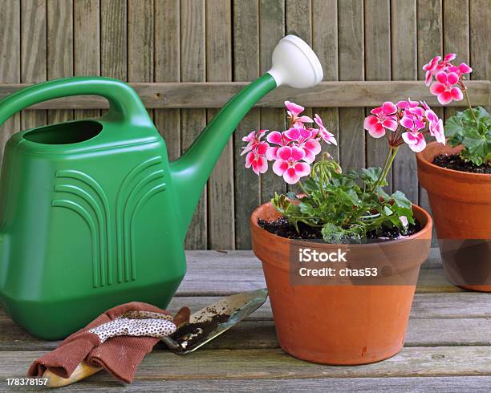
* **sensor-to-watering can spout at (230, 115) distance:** 5 feet
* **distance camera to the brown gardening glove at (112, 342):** 4 feet
